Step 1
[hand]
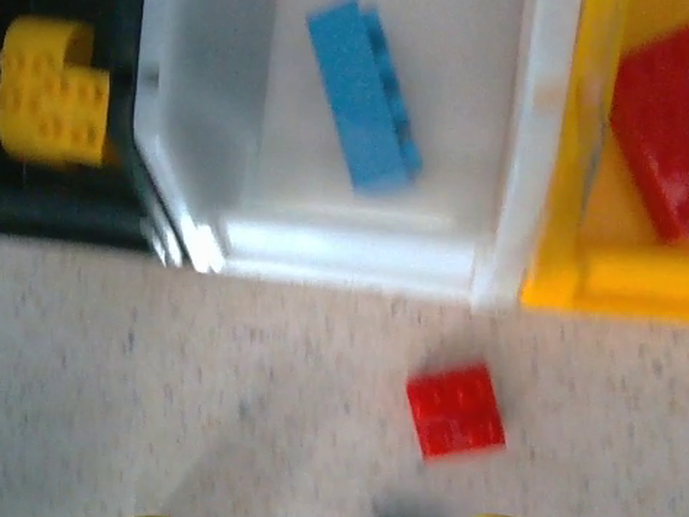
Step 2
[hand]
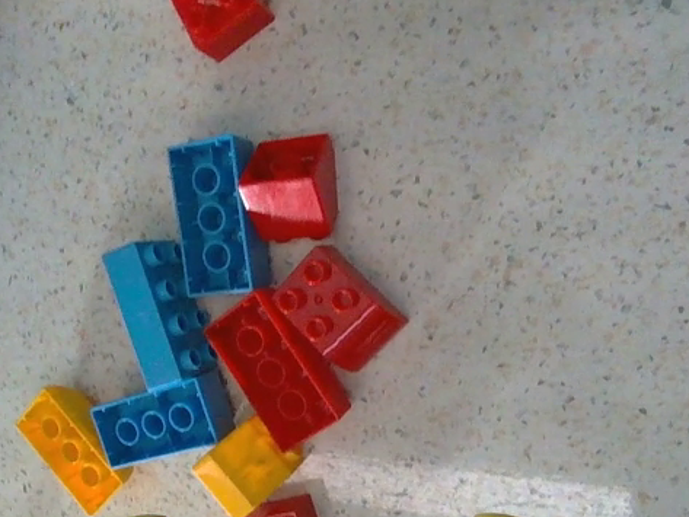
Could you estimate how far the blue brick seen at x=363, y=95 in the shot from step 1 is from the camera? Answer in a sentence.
The photo places the blue brick seen at x=363, y=95 in the shot from step 1 at a depth of 0.198 meters.
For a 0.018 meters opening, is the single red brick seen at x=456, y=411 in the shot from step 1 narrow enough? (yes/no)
no
